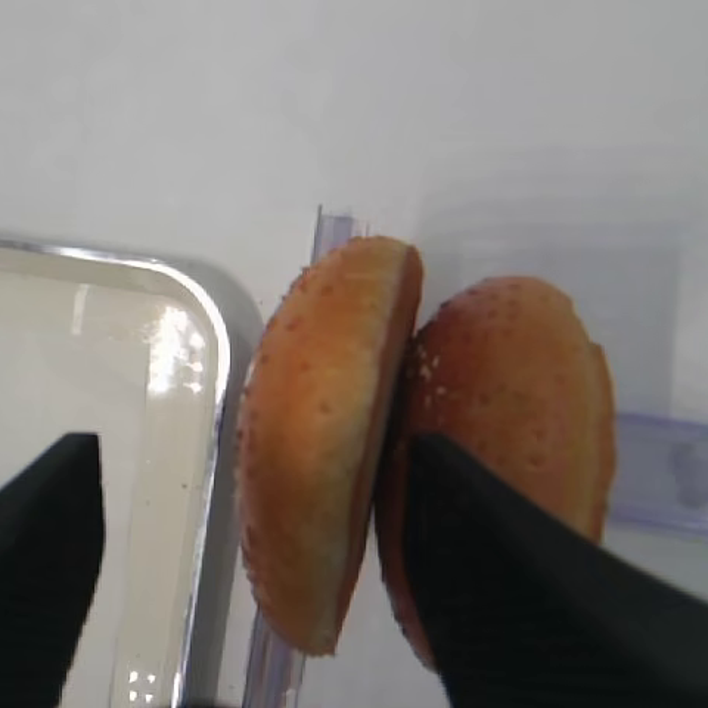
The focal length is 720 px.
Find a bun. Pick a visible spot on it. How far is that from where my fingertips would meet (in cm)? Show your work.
Where the fingertips would meet: pixel (252, 478), depth ≈ 12.2 cm
Bun: pixel (325, 369), depth ≈ 12.8 cm
Ahead = object depth - fingertip depth = 12.8 - 12.2 = 0.6 cm
Right of the fingertips ≈ 1.3 cm
Down from the fingertips ≈ -1.8 cm
Total distance = √(ahead² + right² + down²) = √(0.6² + 1.3² + (-1.8)²) = 2.3 cm
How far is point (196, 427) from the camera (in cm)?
24.0
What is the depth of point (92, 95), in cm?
24.6
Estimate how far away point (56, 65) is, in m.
0.247
